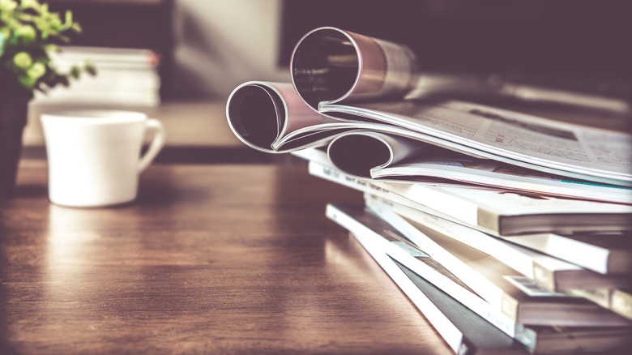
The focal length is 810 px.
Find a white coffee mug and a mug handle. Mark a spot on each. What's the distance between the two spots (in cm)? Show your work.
White coffee mug: pixel (97, 155), depth ≈ 69.4 cm
Mug handle: pixel (154, 143), depth ≈ 76.4 cm
Gap across the image ≈ 3.7 cm
Depth gap = 76.4 - 69.4 = 7.0 cm
Distance = √(gap across the image² + depth gap²) = √(3.7² + 7.0²) = 7.9 cm
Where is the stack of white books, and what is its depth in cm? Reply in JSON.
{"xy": [108, 80], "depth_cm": 146.8}
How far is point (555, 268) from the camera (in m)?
0.46
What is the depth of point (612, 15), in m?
1.71
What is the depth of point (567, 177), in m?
0.56
